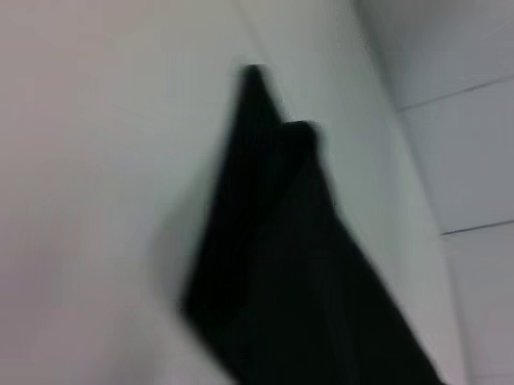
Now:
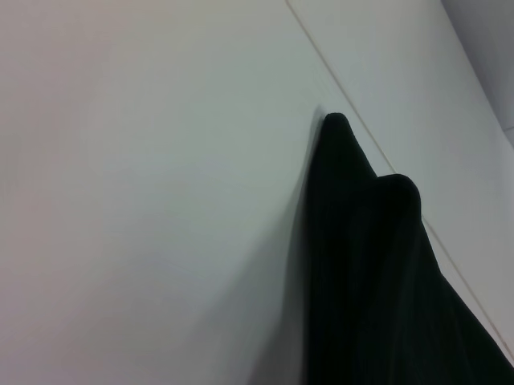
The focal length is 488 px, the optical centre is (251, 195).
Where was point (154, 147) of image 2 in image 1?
[128, 65]
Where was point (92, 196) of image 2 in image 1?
[84, 93]
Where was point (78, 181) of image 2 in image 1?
[74, 79]
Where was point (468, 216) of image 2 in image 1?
[366, 176]
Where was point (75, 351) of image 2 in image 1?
[76, 207]
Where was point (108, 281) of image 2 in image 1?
[97, 161]
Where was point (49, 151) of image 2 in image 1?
[53, 51]
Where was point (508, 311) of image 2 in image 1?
[391, 259]
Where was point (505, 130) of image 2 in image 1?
[402, 111]
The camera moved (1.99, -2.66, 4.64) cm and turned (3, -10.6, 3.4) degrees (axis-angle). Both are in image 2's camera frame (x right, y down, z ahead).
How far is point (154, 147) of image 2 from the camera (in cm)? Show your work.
Same point in image 1: (128, 65)
Lens distortion: small
Without the rotation = (128, 65) rotated by (-3, 10.6, -3.4) degrees = (215, 100)
Shift in x = 215 - 154 = 61 px
Pixels from centre = 215 - 251 = -36 px
Depth = (focal length × move right - pixels from centre × move ahead) / shift = (488 × 1.99 - (-36) × 4.64) / 61 = (971.12 - (-167.04)) / 61 = 1138.16 / 61 = 18.7 cm
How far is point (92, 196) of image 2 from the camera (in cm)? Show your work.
Same point in image 1: (84, 93)
Lens distortion: small
Without the rotation = (84, 93) rotated by (-3, 10.6, -3.4) degrees = (176, 130)
Shift in x = 176 - 92 = 84 px
Pixels from centre = 176 - 251 = -75 px
Depth = (focal length × move right - pixels from centre × move ahead) / shift = (488 × 1.99 - (-75) × 4.64) / 84 = (971.12 - (-348)) / 84 = 1319.12 / 84 = 15.7 cm
